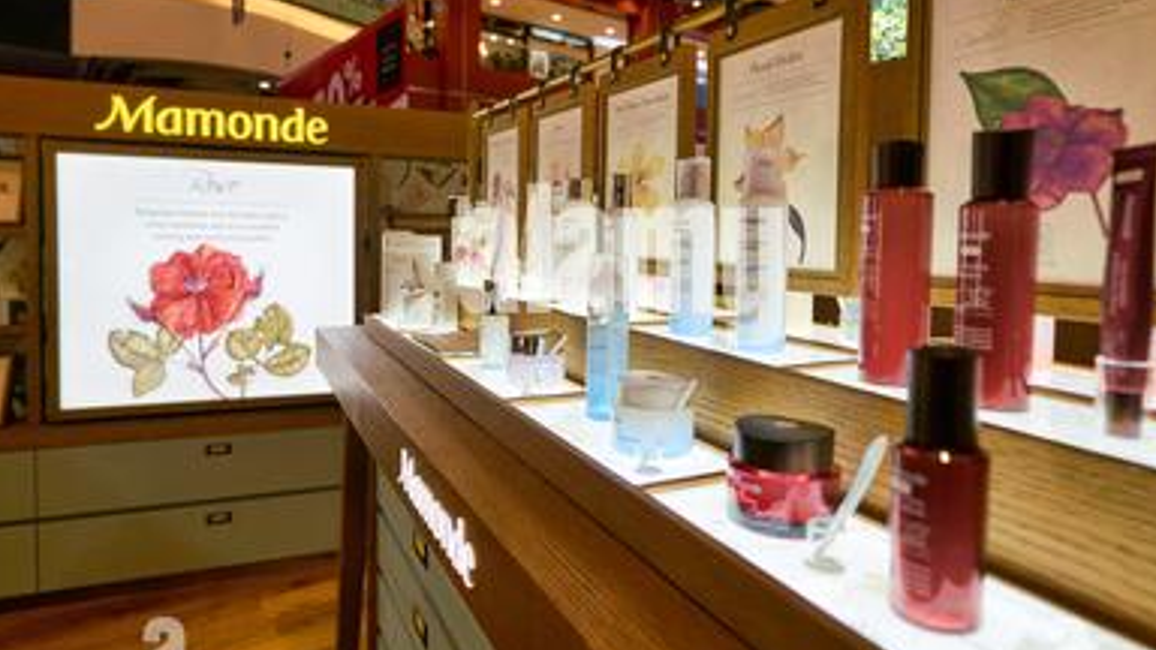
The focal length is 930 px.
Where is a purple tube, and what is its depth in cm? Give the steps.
Location: (1130, 290)
Edge pixels: (1121, 434), (1136, 148)
Span in pixels = sqrt((1136 - 1121)^2 + (434 - 148)^2) = 286 px
Physical span ≈ 14.9 cm
Distance = focal length * physical span / span in pixels = 930 * 14.9 / 286 = 48.5 cm
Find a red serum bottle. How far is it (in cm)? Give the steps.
Location: (940, 495)
Edge pixels: (937, 627), (943, 344)
Span in pixels = sqrt((943 - 937)^2 + (627 - 344)^2) = 283 px
Physical span ≈ 13.6 cm
Distance = focal length * physical span / span in pixels = 930 * 13.6 / 283 = 44.7 cm
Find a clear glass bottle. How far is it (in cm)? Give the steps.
Location: (693, 251)
Edge pixels: (690, 335), (693, 157)
Span in pixels = sqrt((693 - 690)^2 + (335 - 157)^2) = 178 px
Physical span ≈ 15.7 cm
Distance = focal length * physical span / span in pixels = 930 * 15.7 / 178 = 82.0 cm
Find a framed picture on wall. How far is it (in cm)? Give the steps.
Location: (796, 127)
Edge pixels: (796, 1), (802, 290)
Span in pixels = sqrt((802 - 796)^2 + (290 - 1)^2) = 289 px
Physical span ≈ 23.3 cm
Distance = focal length * physical span / span in pixels = 930 * 23.3 / 289 = 75.0 cm
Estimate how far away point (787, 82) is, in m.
0.78
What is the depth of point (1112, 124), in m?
0.54
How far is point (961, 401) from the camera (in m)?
0.45
